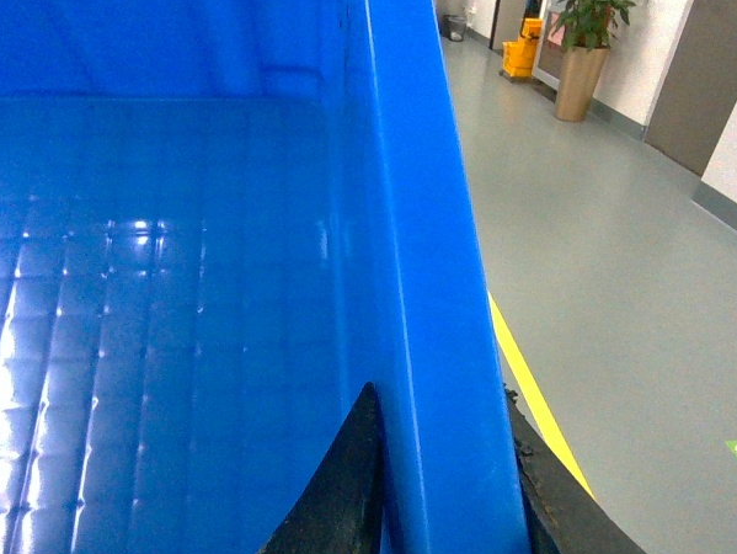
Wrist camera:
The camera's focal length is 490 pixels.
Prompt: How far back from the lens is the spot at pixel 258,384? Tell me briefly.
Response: About 0.219 meters.

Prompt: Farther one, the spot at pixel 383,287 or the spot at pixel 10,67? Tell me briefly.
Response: My answer is the spot at pixel 10,67.

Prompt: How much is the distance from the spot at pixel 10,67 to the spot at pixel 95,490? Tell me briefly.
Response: About 0.222 meters apart.

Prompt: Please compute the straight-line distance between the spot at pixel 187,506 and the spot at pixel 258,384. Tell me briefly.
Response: They're about 0.055 meters apart.

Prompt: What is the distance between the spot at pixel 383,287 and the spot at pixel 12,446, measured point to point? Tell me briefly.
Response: approx 0.205 meters

